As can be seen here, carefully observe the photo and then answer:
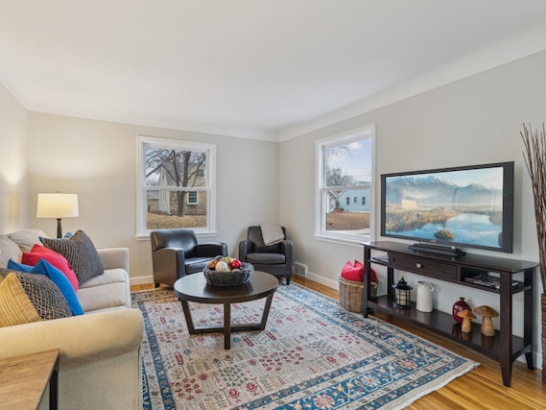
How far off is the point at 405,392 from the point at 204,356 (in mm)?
1432

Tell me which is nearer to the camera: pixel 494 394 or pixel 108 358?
pixel 108 358

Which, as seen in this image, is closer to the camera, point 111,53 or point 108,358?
point 108,358

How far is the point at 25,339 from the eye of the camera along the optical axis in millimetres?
1186

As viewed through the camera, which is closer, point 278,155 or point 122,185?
point 122,185

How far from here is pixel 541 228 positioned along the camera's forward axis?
203 cm

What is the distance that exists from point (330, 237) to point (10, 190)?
3.71m

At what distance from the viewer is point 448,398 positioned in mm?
1840

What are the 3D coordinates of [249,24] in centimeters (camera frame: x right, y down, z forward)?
(-17, -127, 214)

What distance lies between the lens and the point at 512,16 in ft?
6.55

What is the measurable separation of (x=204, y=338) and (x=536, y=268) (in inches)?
106

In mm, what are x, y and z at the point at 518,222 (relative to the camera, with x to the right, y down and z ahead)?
(1917, 135, 2302)

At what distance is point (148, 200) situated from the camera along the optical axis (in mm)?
4540

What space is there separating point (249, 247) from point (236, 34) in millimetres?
2979

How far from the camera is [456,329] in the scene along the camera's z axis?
2.40 metres

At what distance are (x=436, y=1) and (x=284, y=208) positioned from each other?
3786mm

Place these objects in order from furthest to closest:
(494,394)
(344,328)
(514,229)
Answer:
1. (344,328)
2. (514,229)
3. (494,394)

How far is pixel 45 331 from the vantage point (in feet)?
4.02

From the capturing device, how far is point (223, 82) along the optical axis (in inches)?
125

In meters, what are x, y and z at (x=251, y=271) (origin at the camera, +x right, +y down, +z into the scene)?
(-0.19, 0.61, 2.78)

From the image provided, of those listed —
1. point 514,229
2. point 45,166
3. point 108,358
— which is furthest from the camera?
point 45,166

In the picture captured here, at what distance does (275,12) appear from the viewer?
6.55 ft

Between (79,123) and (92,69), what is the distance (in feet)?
4.67
